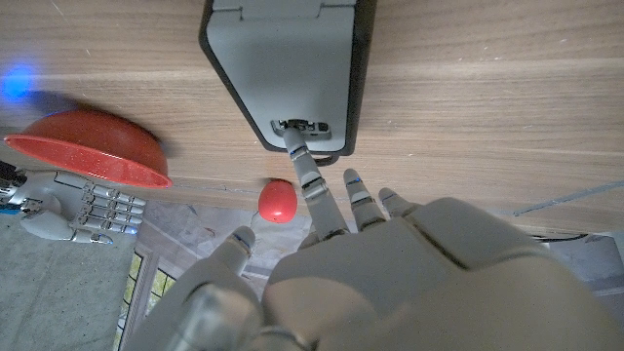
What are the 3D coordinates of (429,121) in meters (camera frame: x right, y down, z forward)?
(0.112, -0.051, 0.199)

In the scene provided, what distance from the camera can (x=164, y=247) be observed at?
0.829 metres

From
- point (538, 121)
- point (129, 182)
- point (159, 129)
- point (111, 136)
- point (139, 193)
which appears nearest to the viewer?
point (538, 121)

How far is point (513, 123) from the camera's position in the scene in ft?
0.612

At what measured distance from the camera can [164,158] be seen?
1.039ft

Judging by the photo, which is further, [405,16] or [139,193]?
[139,193]

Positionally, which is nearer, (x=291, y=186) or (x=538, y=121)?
(x=538, y=121)

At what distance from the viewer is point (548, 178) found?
269 millimetres

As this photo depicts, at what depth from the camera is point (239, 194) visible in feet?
1.936

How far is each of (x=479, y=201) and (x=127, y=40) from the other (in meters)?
0.501

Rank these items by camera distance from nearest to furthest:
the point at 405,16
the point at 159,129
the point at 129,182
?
the point at 405,16 < the point at 159,129 < the point at 129,182

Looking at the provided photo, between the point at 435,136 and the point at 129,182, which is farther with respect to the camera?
the point at 129,182

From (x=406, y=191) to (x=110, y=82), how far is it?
1.379 ft

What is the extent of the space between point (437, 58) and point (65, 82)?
1.111 feet

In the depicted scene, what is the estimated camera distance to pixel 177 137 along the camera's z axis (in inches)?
12.08

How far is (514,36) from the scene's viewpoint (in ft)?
0.398

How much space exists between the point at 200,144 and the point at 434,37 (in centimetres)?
30.2

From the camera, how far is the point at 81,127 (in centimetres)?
23.4

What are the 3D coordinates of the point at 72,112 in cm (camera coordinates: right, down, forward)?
(-26.5, -7.2, 24.5)

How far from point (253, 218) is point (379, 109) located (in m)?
0.673

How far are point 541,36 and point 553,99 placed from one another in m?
0.065

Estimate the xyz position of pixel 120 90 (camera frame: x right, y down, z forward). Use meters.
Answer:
(-0.190, -0.085, 0.220)

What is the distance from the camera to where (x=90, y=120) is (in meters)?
0.242
